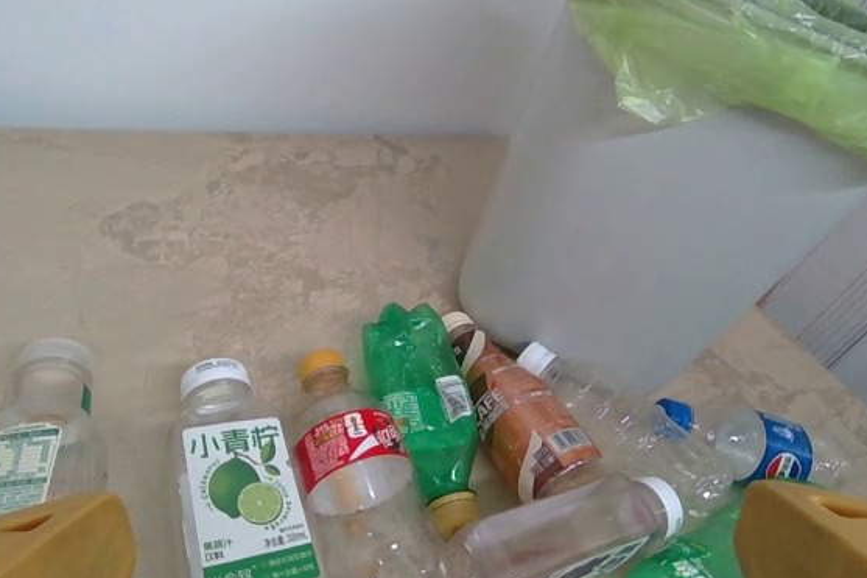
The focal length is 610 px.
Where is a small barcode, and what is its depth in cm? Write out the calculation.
Position in the image: (452, 388)
Edge pixels: (448, 378), (461, 416)
Size in pixels = √((461 − 448)² + (416 − 378)²) = 40 px
True size ≈ 2.6 cm
Depth = focal length × true size / size in pixels = 610 × 2.6 / 40 = 39.6 cm
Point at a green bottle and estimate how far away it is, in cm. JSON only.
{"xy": [414, 373], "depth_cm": 40.9}
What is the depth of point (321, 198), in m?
0.591
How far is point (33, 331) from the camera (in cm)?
38.3
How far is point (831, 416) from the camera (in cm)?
58.9
